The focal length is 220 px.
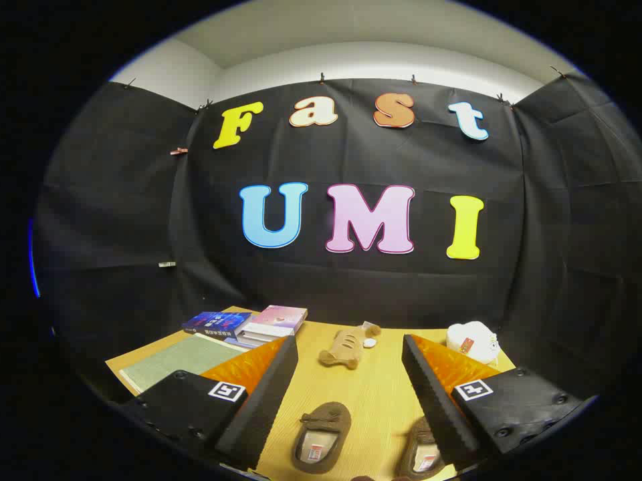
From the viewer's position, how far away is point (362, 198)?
86.8 centimetres

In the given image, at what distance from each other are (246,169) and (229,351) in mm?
908

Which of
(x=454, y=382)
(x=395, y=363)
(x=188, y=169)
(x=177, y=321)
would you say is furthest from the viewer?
(x=188, y=169)

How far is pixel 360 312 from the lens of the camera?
886 millimetres

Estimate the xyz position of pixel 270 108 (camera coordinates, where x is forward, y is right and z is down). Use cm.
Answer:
(96.4, -30.7, -81.6)

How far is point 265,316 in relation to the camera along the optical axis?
27.81 inches

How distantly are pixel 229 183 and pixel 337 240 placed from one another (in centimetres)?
64.6

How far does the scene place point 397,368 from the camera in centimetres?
49.6

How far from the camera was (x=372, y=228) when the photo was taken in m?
0.86

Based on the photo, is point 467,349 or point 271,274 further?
point 271,274

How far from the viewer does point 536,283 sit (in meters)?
0.61

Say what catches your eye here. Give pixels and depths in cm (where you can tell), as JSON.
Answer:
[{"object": "light wooden table", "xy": [382, 394], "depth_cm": 38.8}, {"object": "white plush toy", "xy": [472, 342], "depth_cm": 41.4}, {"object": "tan plush toy", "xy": [346, 346], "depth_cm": 55.8}, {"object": "dark blue book", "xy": [217, 323], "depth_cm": 68.5}, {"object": "black cloth wall", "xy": [121, 220]}, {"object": "green mat", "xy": [178, 361]}]

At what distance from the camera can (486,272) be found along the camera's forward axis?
0.76 meters

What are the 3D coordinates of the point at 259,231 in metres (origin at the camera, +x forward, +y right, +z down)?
(0.977, -0.281, -0.048)

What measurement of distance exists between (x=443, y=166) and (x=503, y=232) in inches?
17.79

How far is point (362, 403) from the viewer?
1.181 ft

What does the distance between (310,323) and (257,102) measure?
1360 millimetres

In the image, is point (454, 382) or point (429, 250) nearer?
point (454, 382)
